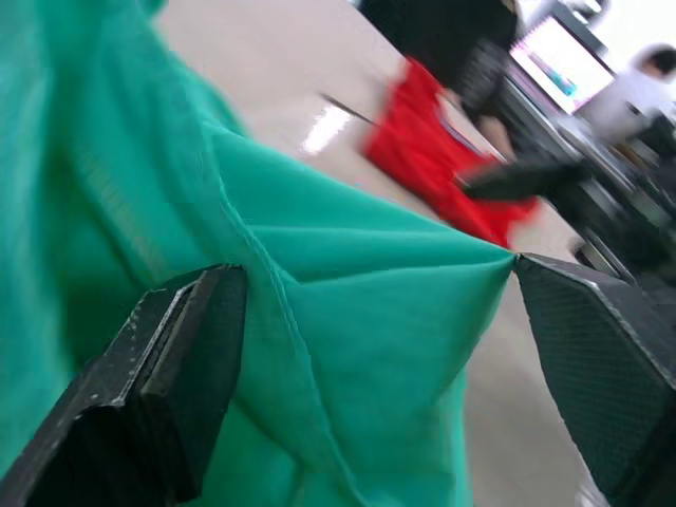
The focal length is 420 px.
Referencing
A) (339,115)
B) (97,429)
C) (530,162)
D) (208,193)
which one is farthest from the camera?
(339,115)

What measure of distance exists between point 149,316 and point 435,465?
92 millimetres

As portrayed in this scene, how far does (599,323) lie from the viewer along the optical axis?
69 mm

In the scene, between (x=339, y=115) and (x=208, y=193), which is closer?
(x=208, y=193)

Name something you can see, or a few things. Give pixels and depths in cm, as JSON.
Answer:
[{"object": "teal cloth", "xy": [349, 307], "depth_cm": 10.1}]

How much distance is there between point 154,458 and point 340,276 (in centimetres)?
5.7

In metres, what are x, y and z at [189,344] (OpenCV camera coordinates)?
(-0.023, 0.014, 0.064)

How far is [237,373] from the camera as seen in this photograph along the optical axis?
8.6 centimetres

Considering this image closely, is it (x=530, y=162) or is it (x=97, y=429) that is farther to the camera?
(x=530, y=162)

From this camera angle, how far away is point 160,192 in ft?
0.321

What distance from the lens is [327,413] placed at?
4.06 inches

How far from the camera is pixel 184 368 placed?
6.2cm

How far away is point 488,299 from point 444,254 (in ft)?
0.052

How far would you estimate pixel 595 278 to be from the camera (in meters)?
0.076

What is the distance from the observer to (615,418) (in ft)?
0.213

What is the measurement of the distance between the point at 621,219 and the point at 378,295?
0.515 feet

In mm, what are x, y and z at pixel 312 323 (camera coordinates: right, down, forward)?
(-7, 18, 103)

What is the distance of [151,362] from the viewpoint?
61 millimetres
